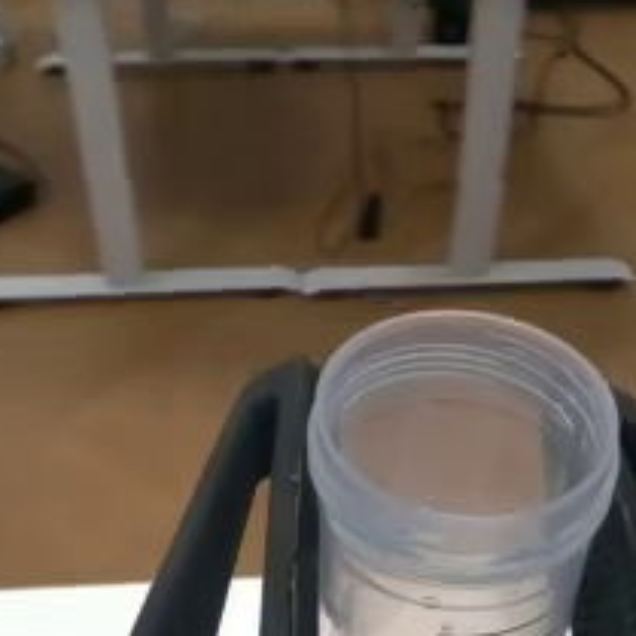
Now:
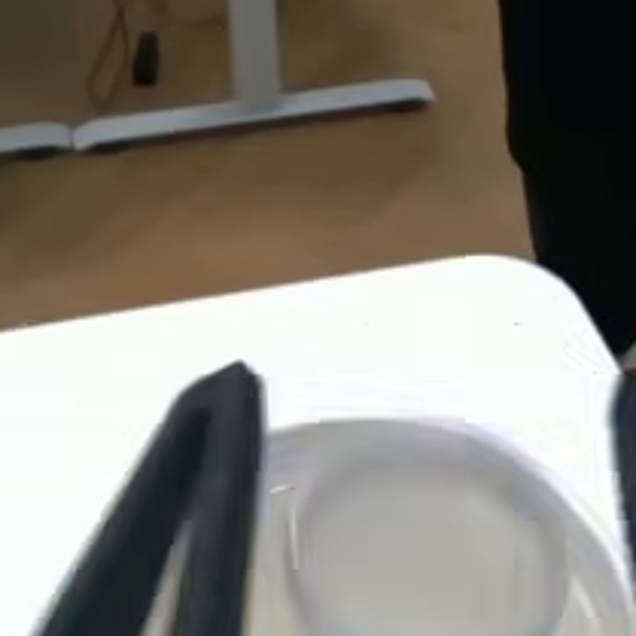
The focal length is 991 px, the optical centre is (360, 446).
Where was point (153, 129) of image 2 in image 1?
[374, 282]
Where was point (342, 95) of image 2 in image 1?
[548, 271]
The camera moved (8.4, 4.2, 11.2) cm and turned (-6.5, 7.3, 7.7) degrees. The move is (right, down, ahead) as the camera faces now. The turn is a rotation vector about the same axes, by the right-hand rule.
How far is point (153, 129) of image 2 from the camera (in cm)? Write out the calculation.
Same point in image 1: (374, 282)
Lens distortion: small
With the camera's turn undone = (374, 282) rotated by (6.5, -7.3, -7.7) degrees = (216, 170)
Disparity in x = 216 - 153 = 63 px
Pixels from centre = 216 - 360 = -144 px
Depth = (focal length * move right - pixels from centre * move ahead) / disparity = (991 * 8.4 - (-144) * 11.2) / 63 = (8324.4 - (-1612.8)) / 63 = 9937.2 / 63 = 157.7 cm
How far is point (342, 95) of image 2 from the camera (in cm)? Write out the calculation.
Same point in image 1: (548, 271)
Lens distortion: small
With the camera's turn undone = (548, 271) rotated by (6.5, -7.3, -7.7) degrees = (390, 140)
Disparity in x = 390 - 342 = 48 px
Pixels from centre = 390 - 360 = 30 px
Depth = (focal length * move right - pixels from centre * move ahead) / disparity = (991 * 8.4 - 30 * 11.2) / 48 = (8324.4 - 336) / 48 = 7988.4 / 48 = 166.4 cm
